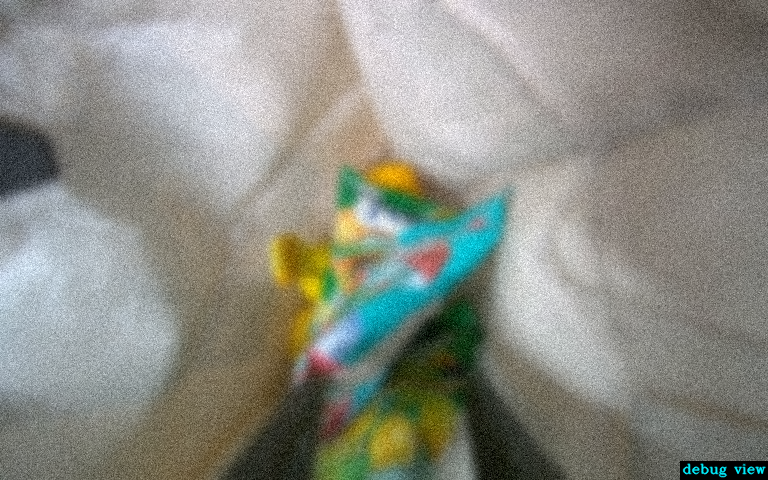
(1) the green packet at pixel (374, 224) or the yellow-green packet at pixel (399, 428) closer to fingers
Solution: yellow-green packet
